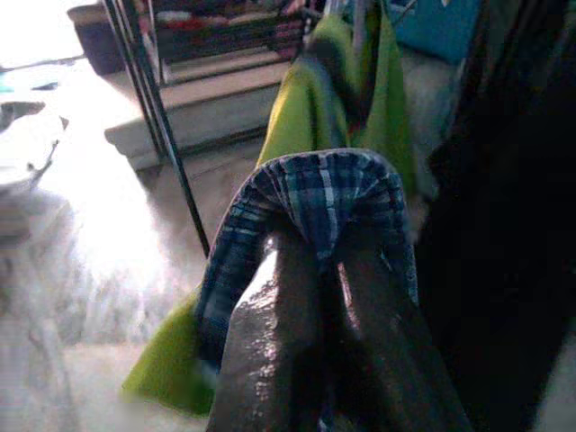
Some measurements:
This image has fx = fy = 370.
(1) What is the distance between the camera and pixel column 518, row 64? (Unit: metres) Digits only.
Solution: 0.335
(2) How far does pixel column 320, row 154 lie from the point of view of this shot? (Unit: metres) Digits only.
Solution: 0.079
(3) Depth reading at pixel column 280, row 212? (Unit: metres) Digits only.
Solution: 0.087
